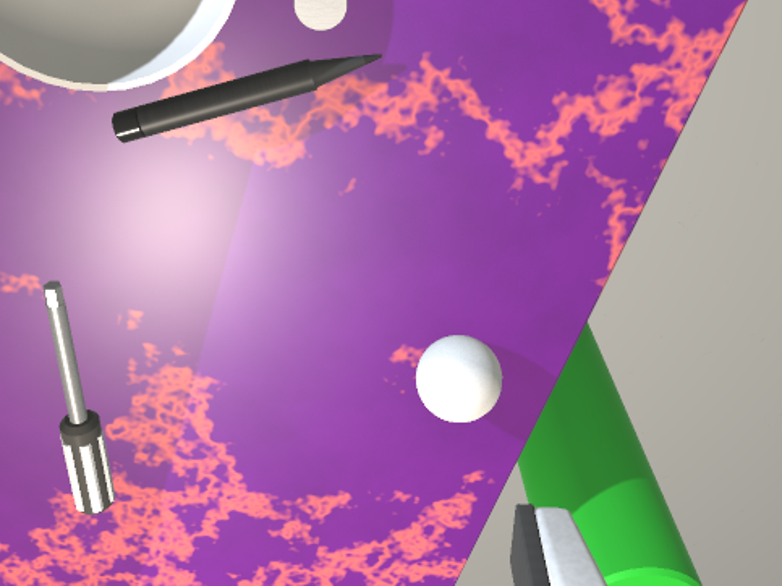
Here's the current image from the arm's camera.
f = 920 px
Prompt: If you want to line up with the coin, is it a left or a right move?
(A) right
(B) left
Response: A

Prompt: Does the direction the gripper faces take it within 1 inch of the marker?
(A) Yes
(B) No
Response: B

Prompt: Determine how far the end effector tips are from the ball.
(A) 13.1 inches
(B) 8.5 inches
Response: A

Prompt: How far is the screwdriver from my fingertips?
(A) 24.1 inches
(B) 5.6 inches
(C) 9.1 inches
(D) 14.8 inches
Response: D

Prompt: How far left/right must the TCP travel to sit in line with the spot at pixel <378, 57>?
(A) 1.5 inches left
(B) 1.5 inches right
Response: B

